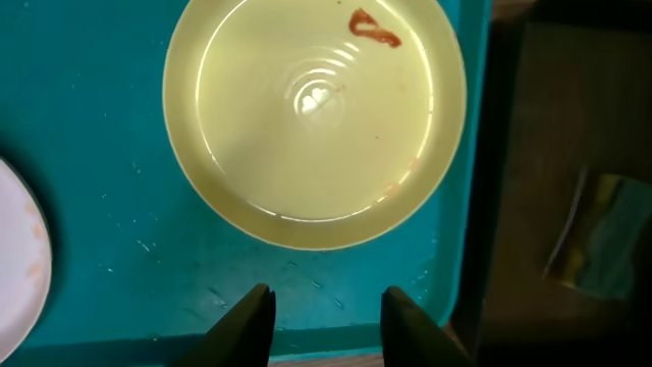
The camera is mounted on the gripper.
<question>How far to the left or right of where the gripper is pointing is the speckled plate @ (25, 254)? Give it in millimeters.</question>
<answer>left: 181mm</answer>
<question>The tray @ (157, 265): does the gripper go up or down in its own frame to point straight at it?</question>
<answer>down</answer>
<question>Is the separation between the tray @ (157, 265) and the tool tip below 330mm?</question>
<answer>yes</answer>
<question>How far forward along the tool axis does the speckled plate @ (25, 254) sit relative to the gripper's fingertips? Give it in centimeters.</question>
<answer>8.8cm</answer>
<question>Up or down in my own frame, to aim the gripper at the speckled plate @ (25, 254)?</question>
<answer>down</answer>
